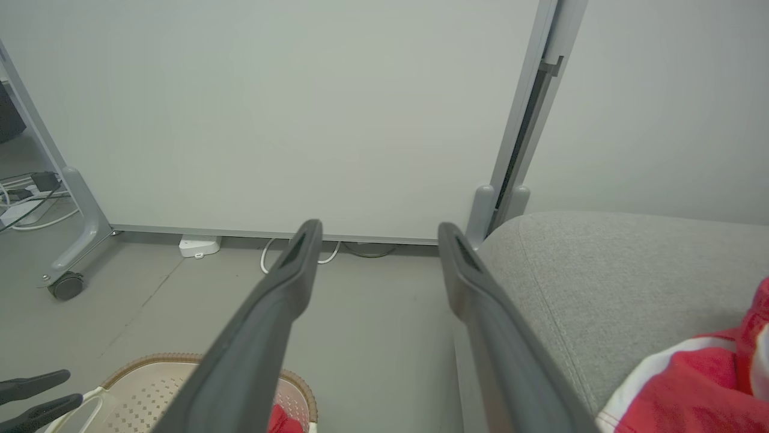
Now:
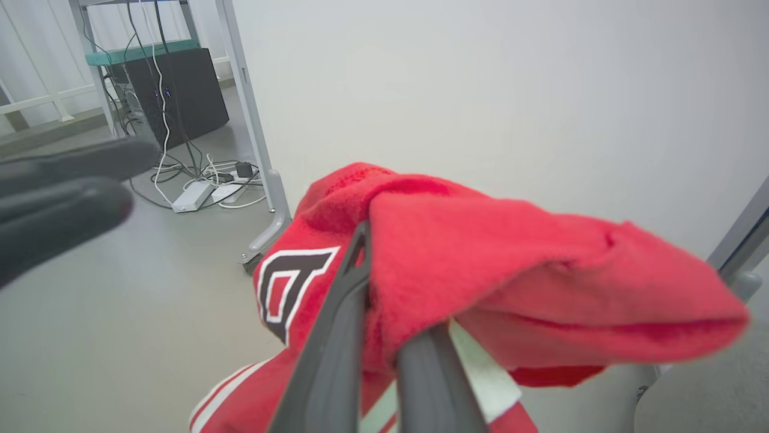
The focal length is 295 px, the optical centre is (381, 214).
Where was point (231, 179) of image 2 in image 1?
[27, 195]
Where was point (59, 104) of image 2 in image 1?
out of view
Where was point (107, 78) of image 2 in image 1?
out of view
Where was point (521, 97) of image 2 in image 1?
[316, 53]
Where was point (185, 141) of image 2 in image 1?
out of view
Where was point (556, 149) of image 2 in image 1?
[360, 102]
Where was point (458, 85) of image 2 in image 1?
[254, 43]
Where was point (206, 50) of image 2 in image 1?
out of view
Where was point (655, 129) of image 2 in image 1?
[431, 74]
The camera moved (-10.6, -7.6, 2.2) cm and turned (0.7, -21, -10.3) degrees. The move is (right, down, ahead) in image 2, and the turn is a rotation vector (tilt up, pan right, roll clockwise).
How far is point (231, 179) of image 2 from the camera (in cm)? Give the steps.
Same point in image 1: (27, 195)
Lens distortion: too large to triangulate
Estimated depth: about 125.8 cm
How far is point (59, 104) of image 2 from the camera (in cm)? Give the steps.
Same point in image 1: out of view, so can't triangulate
Estimated depth: about 188.7 cm
